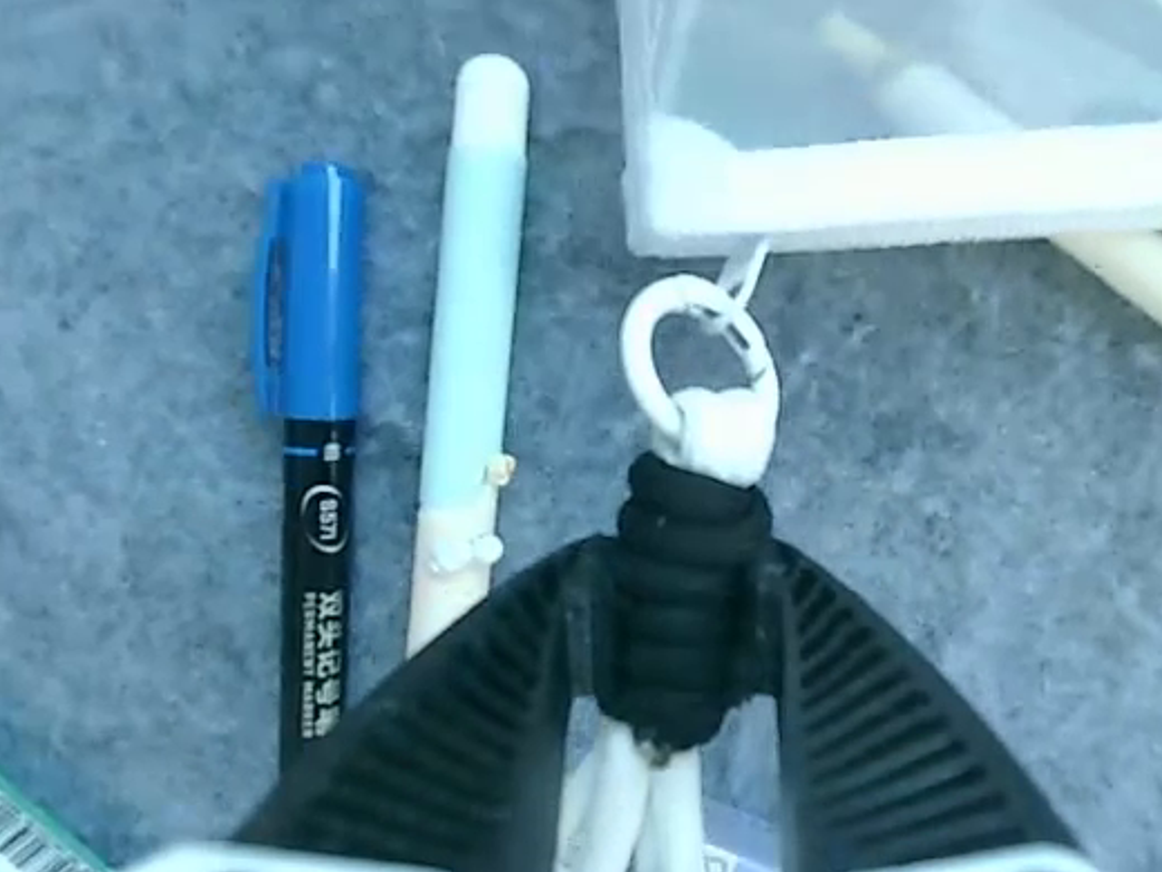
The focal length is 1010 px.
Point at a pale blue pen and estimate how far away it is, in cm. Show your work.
Position in the image: (468, 334)
Edges: (429, 352), (509, 358)
Span in pixels = √((509 − 429)² + (358 − 352)²) = 80 px
Real span ≈ 1.3 cm
Distance from the camera = focal length × real span / span in pixels = 1010 × 1.3 / 80 = 16.4 cm
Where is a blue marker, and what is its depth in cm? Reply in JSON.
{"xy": [311, 298], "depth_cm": 16.0}
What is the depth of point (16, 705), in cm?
17.6
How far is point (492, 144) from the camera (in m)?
0.157
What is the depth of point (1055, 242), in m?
0.158
